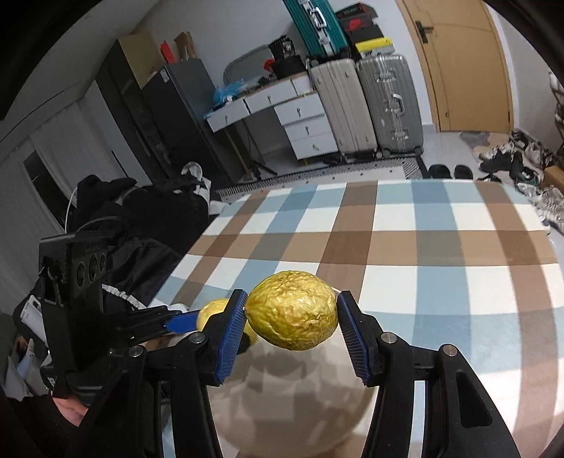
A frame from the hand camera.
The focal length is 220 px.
**how wide would u say the wrinkled yellow fruit near (293, 310) is
I need it in centimeters. Reply in plain English.**
Best guess: 4.9 cm.

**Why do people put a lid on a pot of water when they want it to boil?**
A lid keeps the heat in, so the water boils faster.

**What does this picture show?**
A gripper with blue-tipped fingers holds a wrinkled yellow fruit above a white plate on a checkered tablecloth.

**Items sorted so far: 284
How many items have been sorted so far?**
So far, 284 items have been sorted.

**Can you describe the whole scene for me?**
A table with a blue, brown and white checkered cloth fills the front of the view, with a white plate on it and a gripper holding a wrinkled yellow fruit over the plate. On the left is a second black gripper near another yellow item, with dark clothing behind it. At the back of the room are suitcases, a white desk with drawers, a wooden door and a pile of shoes.

